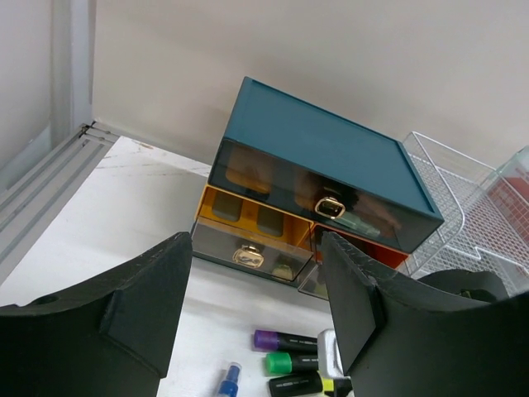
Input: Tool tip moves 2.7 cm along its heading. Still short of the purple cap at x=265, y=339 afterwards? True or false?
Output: true
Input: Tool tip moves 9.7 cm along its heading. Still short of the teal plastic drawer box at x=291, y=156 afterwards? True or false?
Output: true
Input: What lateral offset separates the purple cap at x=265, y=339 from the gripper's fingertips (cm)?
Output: right by 0.4 cm
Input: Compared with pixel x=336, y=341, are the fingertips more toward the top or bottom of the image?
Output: top
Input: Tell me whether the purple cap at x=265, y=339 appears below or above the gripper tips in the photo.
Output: below
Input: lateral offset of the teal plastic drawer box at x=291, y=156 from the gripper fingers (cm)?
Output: right by 3.8 cm
